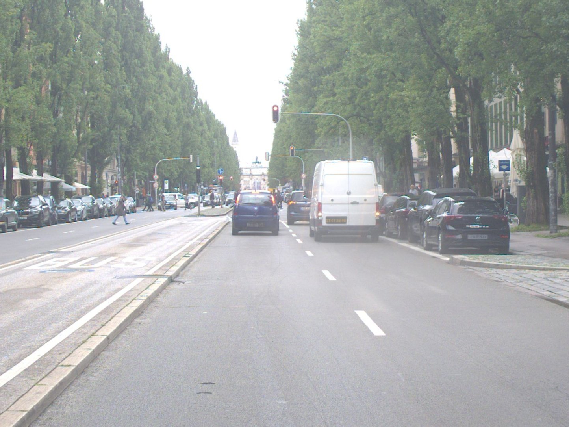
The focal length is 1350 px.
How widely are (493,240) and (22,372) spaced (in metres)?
23.3

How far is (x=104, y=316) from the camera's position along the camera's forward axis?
15199 millimetres

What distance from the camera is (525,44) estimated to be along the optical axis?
37.2m

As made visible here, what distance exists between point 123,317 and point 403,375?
15.5 feet

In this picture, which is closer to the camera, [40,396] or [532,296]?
[40,396]

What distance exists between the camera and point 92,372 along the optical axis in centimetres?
1116

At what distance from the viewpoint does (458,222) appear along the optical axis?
3315 cm

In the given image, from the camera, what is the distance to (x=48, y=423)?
8.85 m

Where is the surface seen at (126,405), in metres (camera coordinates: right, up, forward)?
(-1.12, -1.35, 9.58)

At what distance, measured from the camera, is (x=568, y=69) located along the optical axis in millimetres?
36901

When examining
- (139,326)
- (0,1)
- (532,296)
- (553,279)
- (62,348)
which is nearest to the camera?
(62,348)

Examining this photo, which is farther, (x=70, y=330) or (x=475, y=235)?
(x=475, y=235)

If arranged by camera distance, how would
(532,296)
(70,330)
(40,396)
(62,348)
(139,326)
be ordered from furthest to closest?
(532,296), (139,326), (70,330), (62,348), (40,396)

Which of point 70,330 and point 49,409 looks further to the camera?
point 70,330

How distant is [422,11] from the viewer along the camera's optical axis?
191ft

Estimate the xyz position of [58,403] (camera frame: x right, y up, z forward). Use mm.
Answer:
(-1570, -1311, 9354)

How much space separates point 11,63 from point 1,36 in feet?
5.70

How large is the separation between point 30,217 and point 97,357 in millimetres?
56628

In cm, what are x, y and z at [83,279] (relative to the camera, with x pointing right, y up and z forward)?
(-325, -105, 2177)

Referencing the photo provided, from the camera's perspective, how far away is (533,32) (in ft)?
137

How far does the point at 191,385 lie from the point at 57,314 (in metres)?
5.42

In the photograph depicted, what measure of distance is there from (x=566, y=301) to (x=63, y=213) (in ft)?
178

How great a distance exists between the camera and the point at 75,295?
60.3 feet
